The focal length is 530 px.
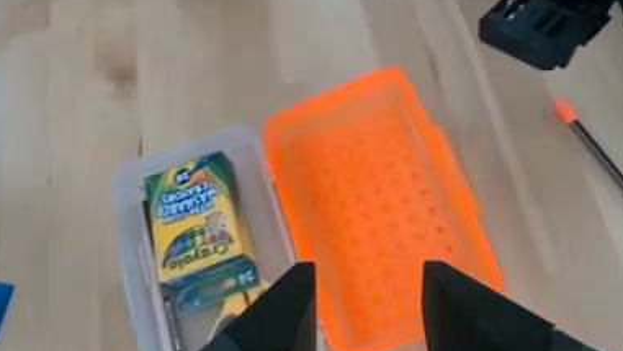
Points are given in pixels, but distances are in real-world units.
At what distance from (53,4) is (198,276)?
1.247 feet

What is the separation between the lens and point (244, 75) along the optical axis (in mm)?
523

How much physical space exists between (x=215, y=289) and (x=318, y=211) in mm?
106

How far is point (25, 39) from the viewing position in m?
0.57

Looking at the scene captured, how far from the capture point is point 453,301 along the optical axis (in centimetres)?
8.4

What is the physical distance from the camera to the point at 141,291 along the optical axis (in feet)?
1.42

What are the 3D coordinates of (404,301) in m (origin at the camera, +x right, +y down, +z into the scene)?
(0.072, 0.097, 0.407)

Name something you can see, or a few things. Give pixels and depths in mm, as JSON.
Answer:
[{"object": "yellow-green crayon box", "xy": [190, 227], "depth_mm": 419}]

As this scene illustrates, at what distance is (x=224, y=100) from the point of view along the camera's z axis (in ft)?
1.69

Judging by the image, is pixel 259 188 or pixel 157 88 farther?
pixel 157 88

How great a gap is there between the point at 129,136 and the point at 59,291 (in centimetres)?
15.4

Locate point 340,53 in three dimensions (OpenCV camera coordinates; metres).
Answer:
(0.029, -0.119, 0.522)

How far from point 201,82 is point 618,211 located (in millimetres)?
391

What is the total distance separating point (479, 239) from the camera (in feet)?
1.28

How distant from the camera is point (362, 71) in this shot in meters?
0.51

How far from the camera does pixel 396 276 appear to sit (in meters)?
0.41

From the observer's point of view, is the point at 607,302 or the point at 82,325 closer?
the point at 607,302

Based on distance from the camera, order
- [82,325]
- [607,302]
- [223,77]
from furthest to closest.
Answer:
[223,77], [82,325], [607,302]
